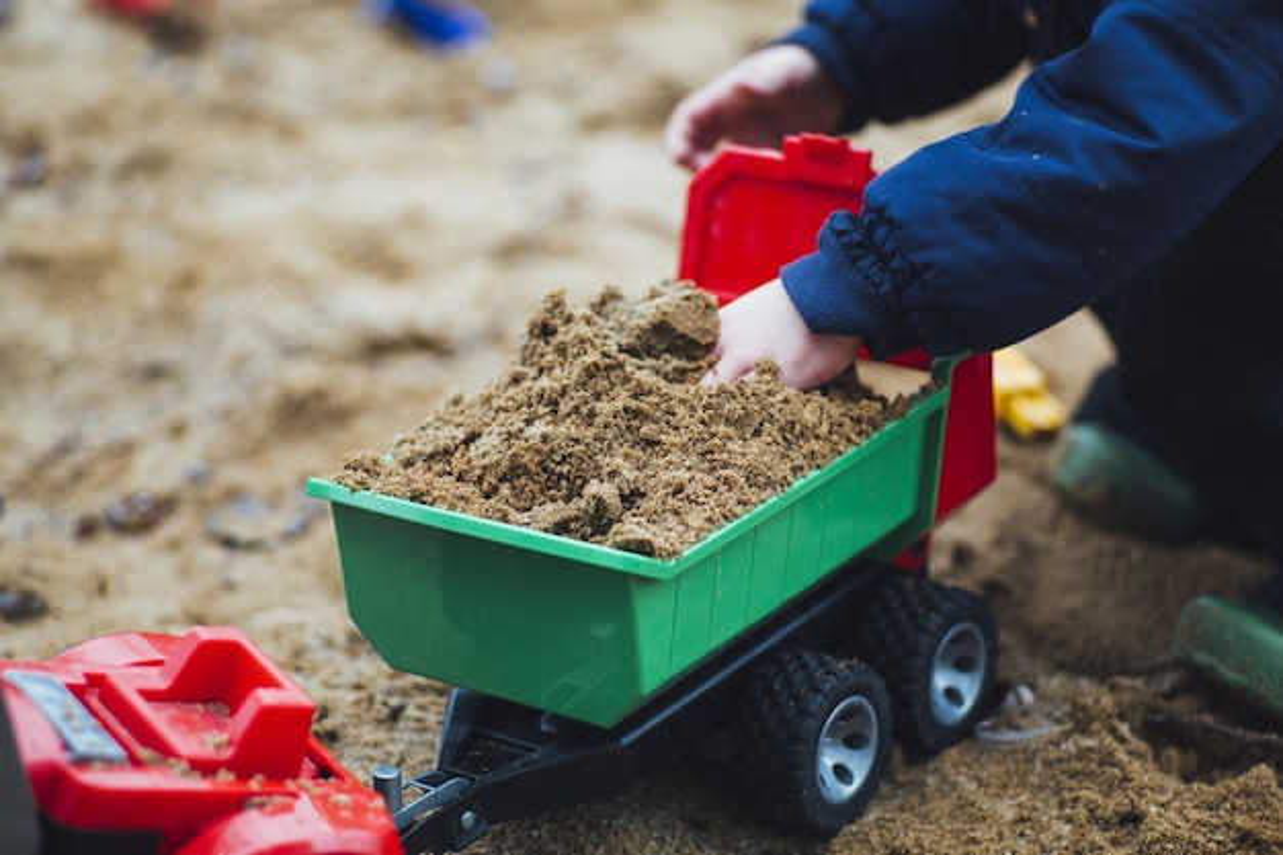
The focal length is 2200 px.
Length of the pile of sand at x=624, y=431 (longest side) (centimetres)?
That's around 22.1 cm.
How far away does the pile of sand at x=624, y=431 sit from the point where this was shot (centimetres)?
Maybe 86.3 cm.
How far away does the green rubber boot at x=1126, y=486 sit from the point where this was shot (centimetres)?
Maybe 116.2 cm.
Compute the norm of the vector from the green dump truck bed at x=615, y=597 to the yellow plastic toy at x=1025, y=396. Report lengths in centimetres.
approx 53.6 cm
